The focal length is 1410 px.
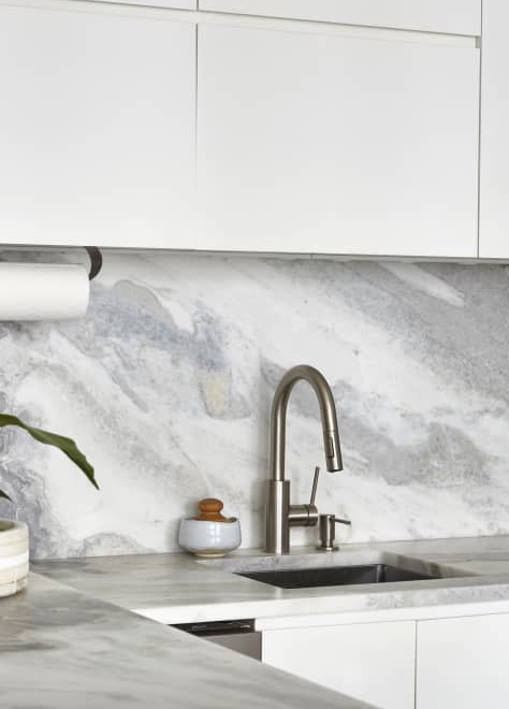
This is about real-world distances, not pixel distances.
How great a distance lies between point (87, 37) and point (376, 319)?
3.19ft

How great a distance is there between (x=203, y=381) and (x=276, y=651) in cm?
72

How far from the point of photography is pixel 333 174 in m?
2.69

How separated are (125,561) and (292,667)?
1.69 ft

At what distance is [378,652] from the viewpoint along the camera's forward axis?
2496 millimetres

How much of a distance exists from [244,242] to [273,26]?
1.35ft

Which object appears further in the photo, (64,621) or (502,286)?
(502,286)

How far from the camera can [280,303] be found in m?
3.04

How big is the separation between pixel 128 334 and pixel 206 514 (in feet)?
1.32

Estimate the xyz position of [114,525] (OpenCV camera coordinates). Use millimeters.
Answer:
(-288, 352, 2885)

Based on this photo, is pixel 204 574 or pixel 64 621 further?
pixel 204 574

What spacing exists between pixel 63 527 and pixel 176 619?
57cm

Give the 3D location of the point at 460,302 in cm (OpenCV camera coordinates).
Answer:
(47, -12, 323)

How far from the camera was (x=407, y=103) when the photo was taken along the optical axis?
276cm

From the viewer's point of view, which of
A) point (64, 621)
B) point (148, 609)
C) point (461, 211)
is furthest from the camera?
point (461, 211)

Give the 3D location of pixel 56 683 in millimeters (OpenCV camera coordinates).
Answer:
(-165, 275, 1172)

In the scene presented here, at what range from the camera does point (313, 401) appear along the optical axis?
3.06 metres

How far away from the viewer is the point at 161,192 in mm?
2561

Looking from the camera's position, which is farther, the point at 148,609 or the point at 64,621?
the point at 148,609

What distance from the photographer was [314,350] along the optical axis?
3073 mm

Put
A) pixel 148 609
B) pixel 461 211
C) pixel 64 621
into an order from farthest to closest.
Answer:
pixel 461 211, pixel 148 609, pixel 64 621

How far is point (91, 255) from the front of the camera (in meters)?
2.73

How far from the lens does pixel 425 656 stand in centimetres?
253
